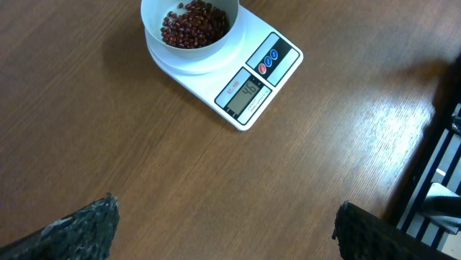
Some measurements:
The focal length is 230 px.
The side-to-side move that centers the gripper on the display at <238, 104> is 10 millimeters right.
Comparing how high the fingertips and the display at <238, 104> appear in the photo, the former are lower.
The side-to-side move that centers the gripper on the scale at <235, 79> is 7 millimeters right.
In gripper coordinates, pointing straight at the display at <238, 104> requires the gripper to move down.
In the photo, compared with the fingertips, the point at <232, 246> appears lower.
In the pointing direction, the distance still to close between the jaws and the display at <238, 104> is 240 millimeters.
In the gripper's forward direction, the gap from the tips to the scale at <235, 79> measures 260 millimeters.
